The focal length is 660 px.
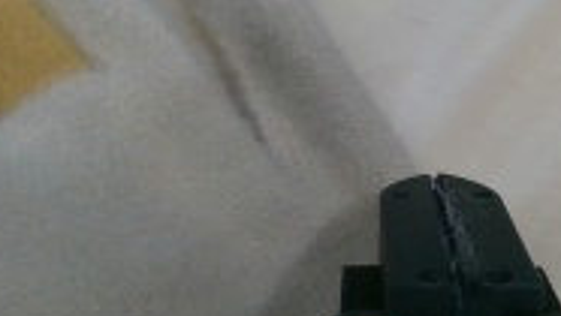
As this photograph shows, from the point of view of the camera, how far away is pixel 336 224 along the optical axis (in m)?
0.10

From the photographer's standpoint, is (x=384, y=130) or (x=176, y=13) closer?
(x=384, y=130)

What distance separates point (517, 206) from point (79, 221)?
7.3cm

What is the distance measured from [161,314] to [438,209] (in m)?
0.04

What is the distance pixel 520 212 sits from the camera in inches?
4.49

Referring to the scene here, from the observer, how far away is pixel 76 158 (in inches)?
4.13

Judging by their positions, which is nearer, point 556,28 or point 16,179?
point 16,179

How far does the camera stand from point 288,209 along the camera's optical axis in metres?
0.10

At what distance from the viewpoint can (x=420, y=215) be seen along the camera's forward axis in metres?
0.09

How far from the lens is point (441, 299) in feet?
0.24

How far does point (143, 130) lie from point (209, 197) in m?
0.02

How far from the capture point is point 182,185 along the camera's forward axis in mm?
102

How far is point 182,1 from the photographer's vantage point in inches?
4.88

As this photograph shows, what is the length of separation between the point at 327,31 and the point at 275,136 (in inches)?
1.12

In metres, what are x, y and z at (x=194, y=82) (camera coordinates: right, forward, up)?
(-0.014, 0.112, 0.012)

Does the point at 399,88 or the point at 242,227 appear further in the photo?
the point at 399,88

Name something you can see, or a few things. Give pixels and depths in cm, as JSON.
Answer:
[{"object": "cream glove", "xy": [22, 266], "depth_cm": 9.9}]

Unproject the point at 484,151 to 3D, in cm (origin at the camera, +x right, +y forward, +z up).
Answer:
(3.8, 11.9, 0.1)
